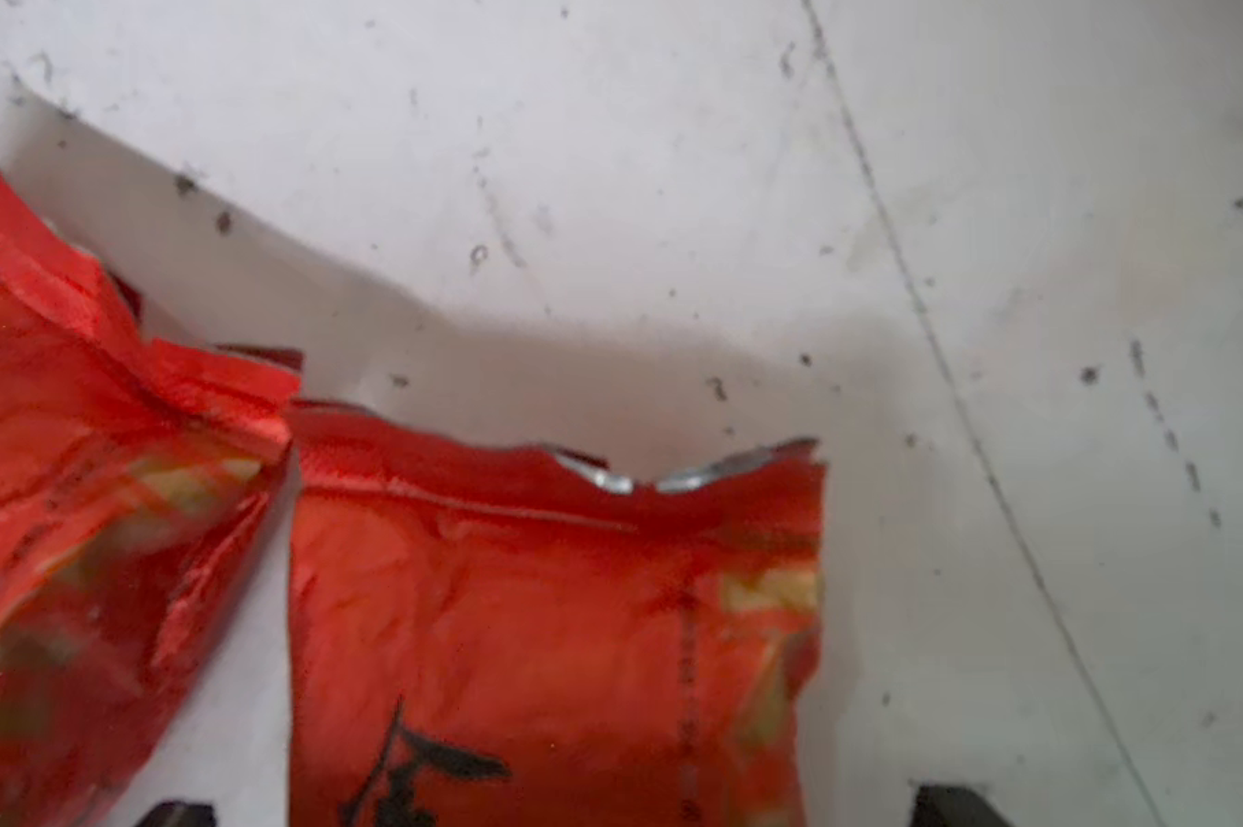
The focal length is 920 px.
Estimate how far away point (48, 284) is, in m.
0.10
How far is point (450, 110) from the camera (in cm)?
10.9
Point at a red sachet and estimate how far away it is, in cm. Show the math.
Location: (554, 631)
Edges: (291, 783), (796, 783)
Apparent span = 796 - 291 = 505 px
Physical span: about 4.8 cm
Depth = focal length * physical span / apparent span = 920 * 4.8 / 505 = 8.7 cm
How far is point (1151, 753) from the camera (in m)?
0.10
